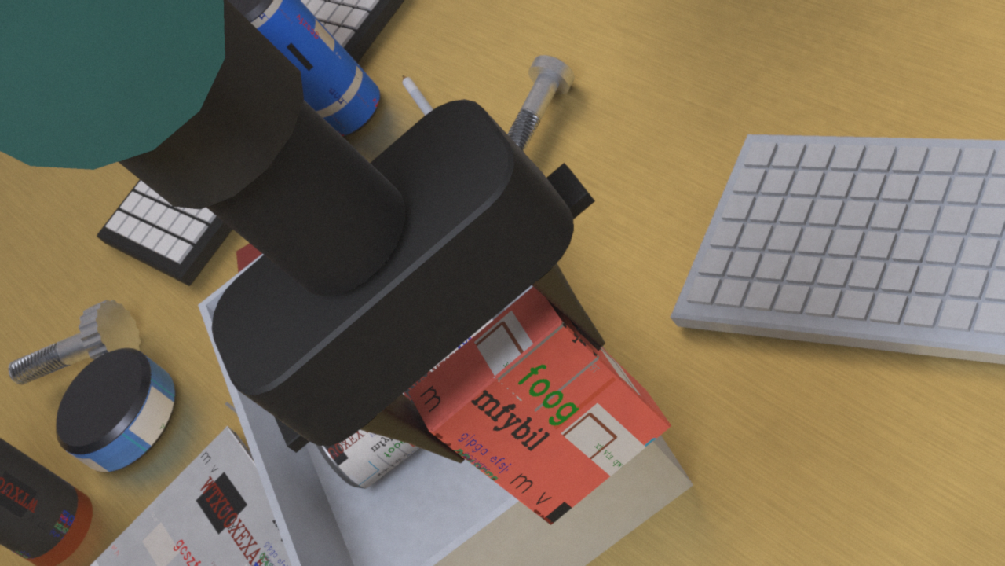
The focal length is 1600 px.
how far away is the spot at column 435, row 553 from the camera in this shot Estimated at 91.8 centimeters.
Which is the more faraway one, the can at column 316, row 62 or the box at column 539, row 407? The can, I'd say.
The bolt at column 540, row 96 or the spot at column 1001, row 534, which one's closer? Pretty sure it's the spot at column 1001, row 534.
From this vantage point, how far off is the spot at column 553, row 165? It's 105.5 centimeters away.
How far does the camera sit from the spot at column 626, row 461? Somewhere near 60.7 centimeters.
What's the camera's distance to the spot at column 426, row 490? Estimated at 94.9 centimeters.
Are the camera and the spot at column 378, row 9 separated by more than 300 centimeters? no
